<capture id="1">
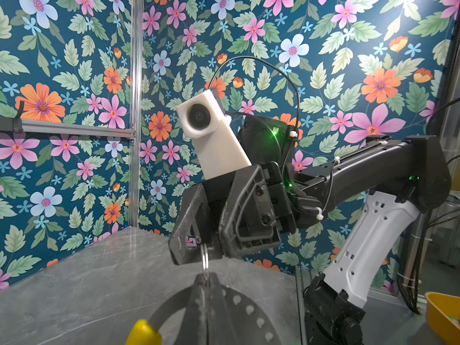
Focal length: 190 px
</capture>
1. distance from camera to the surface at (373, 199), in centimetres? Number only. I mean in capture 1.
38.8
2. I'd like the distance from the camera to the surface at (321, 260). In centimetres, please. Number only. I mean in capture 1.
69.6
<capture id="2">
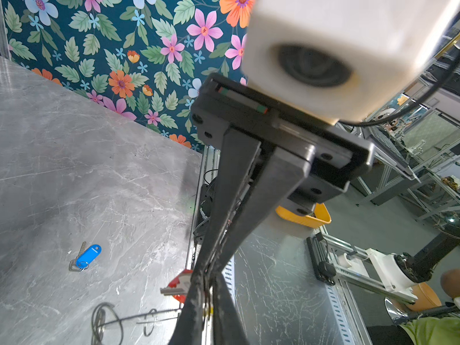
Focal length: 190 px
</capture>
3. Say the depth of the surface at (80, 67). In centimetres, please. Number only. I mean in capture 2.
60.4
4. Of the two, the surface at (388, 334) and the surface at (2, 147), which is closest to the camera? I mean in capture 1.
surface at (2, 147)
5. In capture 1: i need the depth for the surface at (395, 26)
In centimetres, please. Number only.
58.6
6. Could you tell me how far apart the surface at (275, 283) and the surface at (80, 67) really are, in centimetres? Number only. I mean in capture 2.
88.3
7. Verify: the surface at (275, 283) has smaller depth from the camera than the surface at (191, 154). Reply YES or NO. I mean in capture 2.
YES
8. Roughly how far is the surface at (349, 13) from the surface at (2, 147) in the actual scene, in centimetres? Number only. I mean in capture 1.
100.4
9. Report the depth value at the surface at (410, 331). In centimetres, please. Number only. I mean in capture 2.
77.8
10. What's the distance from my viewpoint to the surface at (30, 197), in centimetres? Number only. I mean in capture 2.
34.6
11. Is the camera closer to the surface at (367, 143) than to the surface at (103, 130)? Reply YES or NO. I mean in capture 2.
YES
